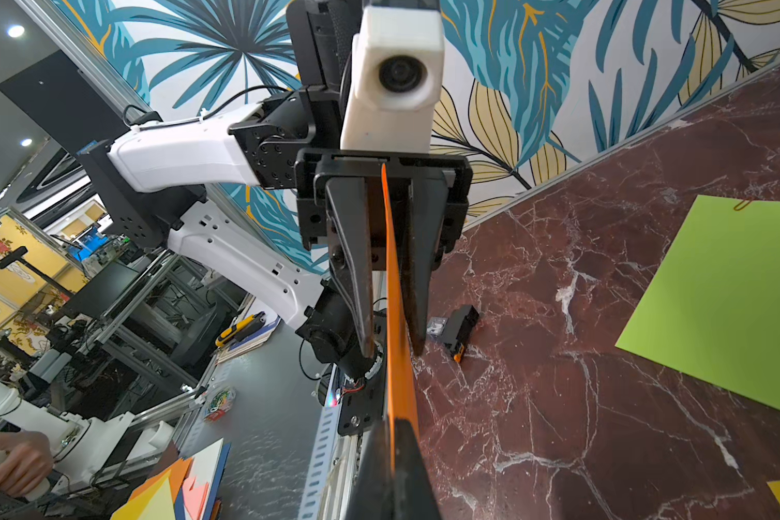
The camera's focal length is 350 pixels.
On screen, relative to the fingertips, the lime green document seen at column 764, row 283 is higher.
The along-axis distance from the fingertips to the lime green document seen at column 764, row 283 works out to 8.2 inches.
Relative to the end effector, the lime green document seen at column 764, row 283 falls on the right.
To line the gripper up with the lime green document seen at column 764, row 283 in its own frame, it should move 13.5 inches right and 3.5 inches down.
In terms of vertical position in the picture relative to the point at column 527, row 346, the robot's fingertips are further down.
